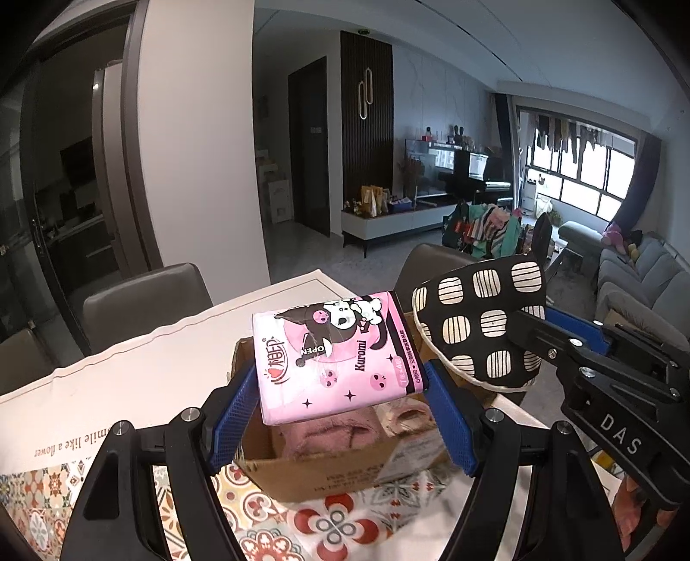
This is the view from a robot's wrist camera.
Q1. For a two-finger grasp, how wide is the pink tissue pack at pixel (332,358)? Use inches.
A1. 2.7

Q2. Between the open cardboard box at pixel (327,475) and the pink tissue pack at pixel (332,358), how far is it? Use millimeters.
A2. 154

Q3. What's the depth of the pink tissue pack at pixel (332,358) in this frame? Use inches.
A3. 4.2

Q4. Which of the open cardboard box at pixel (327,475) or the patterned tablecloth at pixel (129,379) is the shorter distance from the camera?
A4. open cardboard box

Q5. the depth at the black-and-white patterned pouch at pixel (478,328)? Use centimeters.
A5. 13.6

